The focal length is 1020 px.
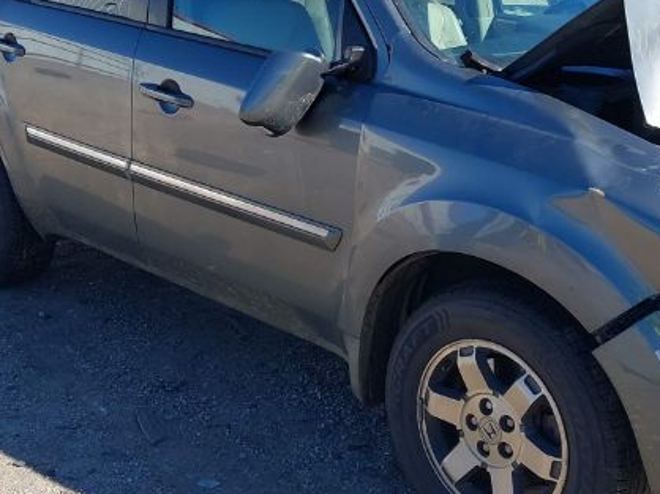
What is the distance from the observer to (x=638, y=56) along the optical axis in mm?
2814

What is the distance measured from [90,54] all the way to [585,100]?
78.0 inches

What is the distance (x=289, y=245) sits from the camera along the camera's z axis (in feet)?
11.2

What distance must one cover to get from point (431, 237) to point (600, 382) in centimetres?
63

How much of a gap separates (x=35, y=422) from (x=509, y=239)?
6.83 ft

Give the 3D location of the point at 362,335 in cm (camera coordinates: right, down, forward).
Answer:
(11, 28, 325)

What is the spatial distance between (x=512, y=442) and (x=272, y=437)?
3.79ft

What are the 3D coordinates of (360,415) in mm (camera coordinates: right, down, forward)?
(121, 638, 3910)

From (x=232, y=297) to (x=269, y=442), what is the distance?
54cm

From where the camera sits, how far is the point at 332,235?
10.7 ft

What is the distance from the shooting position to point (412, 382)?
3.11 metres

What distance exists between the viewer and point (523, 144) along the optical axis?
2.76 metres

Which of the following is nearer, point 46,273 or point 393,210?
point 393,210

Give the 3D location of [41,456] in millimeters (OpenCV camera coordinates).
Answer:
(-987, 722, 3699)

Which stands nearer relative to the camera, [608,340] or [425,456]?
[608,340]

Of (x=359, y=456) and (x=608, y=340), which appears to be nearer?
(x=608, y=340)

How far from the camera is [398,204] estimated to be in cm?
300

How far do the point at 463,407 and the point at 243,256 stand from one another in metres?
1.03

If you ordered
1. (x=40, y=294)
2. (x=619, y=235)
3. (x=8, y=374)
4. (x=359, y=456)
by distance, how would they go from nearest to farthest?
(x=619, y=235)
(x=359, y=456)
(x=8, y=374)
(x=40, y=294)

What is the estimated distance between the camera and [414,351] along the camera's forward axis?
10.1 feet

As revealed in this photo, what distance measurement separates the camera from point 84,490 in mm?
3487

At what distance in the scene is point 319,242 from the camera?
3.30 meters

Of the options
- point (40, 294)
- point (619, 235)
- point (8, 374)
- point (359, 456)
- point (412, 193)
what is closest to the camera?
point (619, 235)
